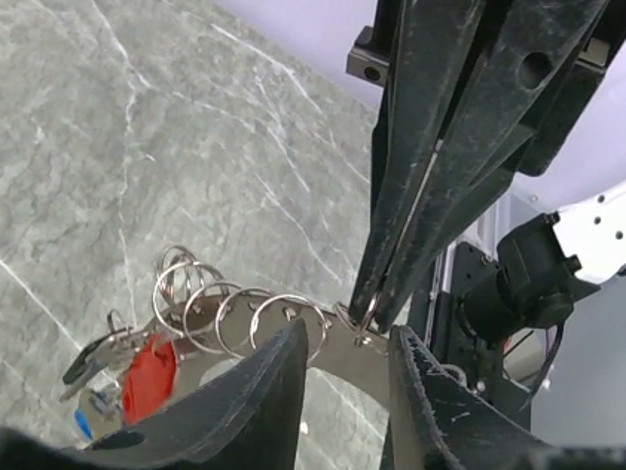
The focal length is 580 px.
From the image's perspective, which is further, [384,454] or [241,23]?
[241,23]

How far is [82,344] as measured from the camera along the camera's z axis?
40.3cm

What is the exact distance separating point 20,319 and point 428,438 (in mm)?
381

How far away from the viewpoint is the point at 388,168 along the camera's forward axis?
153mm

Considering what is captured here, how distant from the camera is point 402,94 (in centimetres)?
14.8

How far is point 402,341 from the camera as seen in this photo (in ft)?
0.417

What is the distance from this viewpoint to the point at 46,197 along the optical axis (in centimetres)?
45.4

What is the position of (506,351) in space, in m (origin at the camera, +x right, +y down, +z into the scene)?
(0.203, 0.122, 0.590)

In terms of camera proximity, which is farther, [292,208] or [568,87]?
[292,208]

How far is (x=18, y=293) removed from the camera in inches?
15.89

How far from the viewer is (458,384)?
0.099m

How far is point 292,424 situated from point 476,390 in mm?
465

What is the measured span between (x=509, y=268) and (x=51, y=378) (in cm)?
38.0

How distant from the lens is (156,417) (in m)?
0.088

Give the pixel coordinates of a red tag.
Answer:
[150,371]

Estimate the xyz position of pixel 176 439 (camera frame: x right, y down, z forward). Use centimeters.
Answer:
(-1.8, 2.7, 7.7)

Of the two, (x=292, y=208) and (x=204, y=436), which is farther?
(x=292, y=208)

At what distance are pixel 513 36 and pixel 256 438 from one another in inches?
4.22
